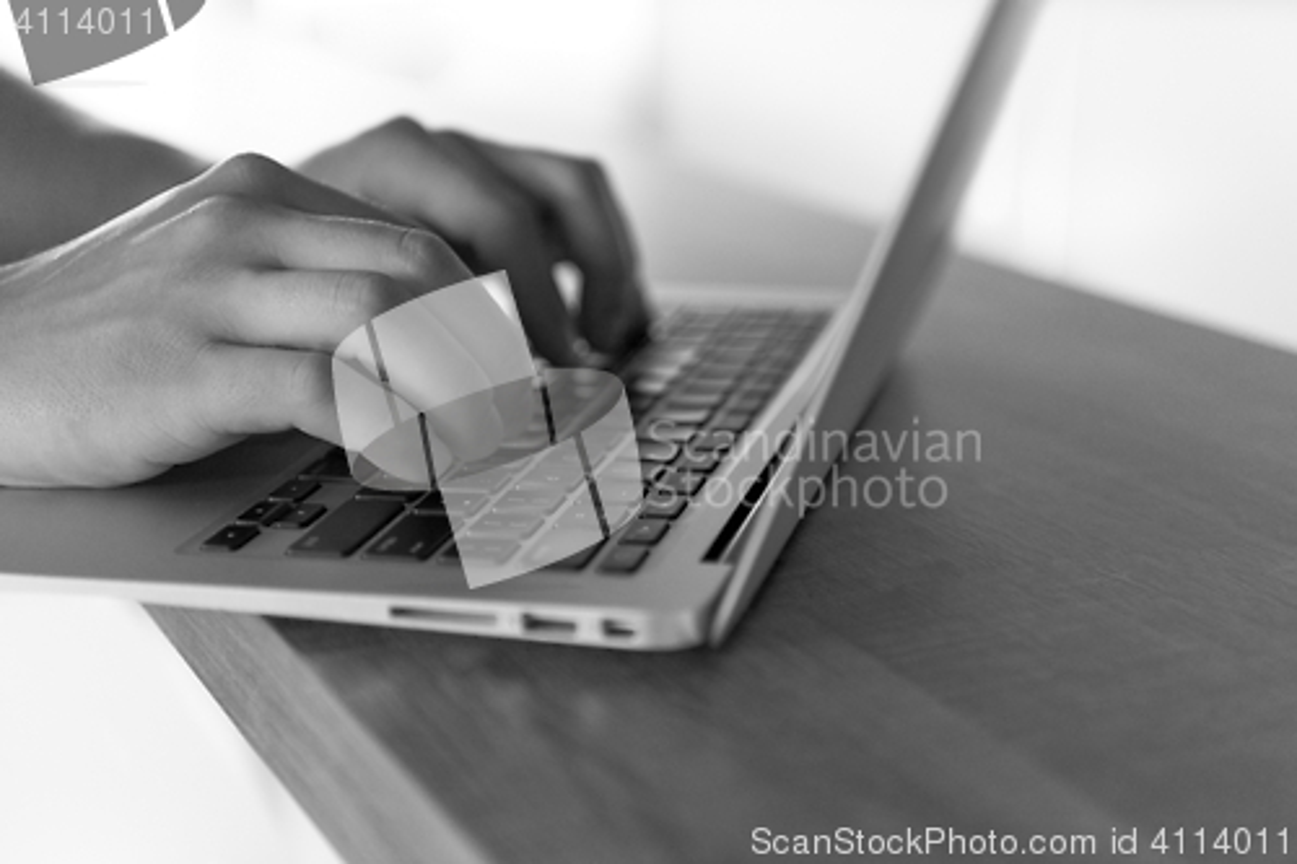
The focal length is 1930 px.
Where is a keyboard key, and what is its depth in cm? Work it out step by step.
Pixel: (348, 528)
Endpoints: (291, 553), (398, 502)
Apparent span = sqrt((398 - 291)**2 + (553 - 502)**2) = 119 px
True span ~ 3.0 cm
Distance = focal length * true span / apparent span = 1930 * 3.0 / 119 = 48.7 cm
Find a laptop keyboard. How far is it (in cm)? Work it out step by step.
Pixel: (527, 496)
Endpoints: (201, 548), (823, 325)
Apparent span = sqrt((823 - 201)**2 + (548 - 325)**2) = 661 px
True span ~ 18.4 cm
Distance = focal length * true span / apparent span = 1930 * 18.4 / 661 = 53.7 cm
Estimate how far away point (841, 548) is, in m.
0.495
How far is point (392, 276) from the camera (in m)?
0.518
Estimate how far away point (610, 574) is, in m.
0.453
